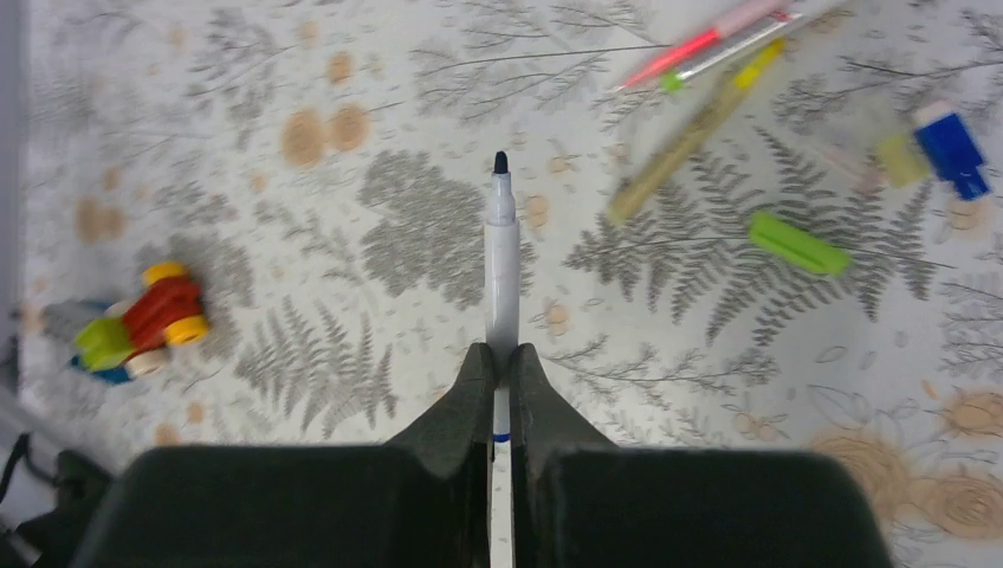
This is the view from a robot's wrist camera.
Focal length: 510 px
- With depth measured from the camera, does `depth(the pink-red pen near [699, 45]) < depth(the white pen near [502, 259])` hold?
- No
- If the camera fired its flash, would the white pen near [502, 259] catch less of that light than the pink-red pen near [699, 45]?
- No
- If the lime green cap near [800, 244] were pushed to the right in the image, would it end up nearer the photo's centre?
- No
- Sweeping your gaze down the frame from its upper edge, which would you notice first, the lime green cap near [800, 244] or the pink-red pen near [699, 45]?
- The pink-red pen
- If a robot asked for the leftmost of the lime green cap near [800, 244] and the dark blue cap near [952, 142] picked the lime green cap near [800, 244], did it make a mistake?
- No
- Which appears later when sweeping across the photo from left to right, the white pen near [502, 259] or the pink-red pen near [699, 45]?
- The pink-red pen
